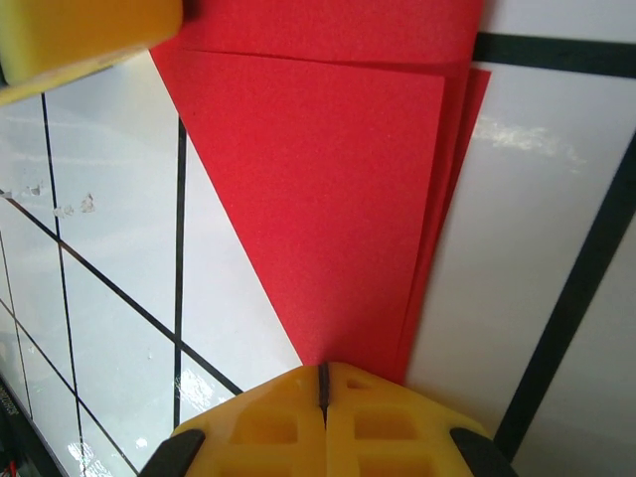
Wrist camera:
Query: The paper near (x=338, y=190) is how far from the camera in centimeters?
Result: Approx. 7.9 centimeters.
Query: 4 centimeters: is pixel (x=386, y=38) farther than that from the camera?
Result: Yes.
Query: Next: pixel (x=144, y=402) or pixel (x=119, y=128), which is closer to the camera?
Result: Pixel (x=119, y=128).
Query: Which one is more in the foreground, pixel (x=335, y=185) or pixel (x=218, y=332)?
Result: Pixel (x=335, y=185).
Query: ok so pixel (x=365, y=287) and pixel (x=181, y=160), which one is further away from the camera in this shot
Result: Pixel (x=181, y=160).
Query: How far do you reckon pixel (x=144, y=402) is from pixel (x=335, y=185) in centimeters?
Result: Approx. 14.3 centimeters.
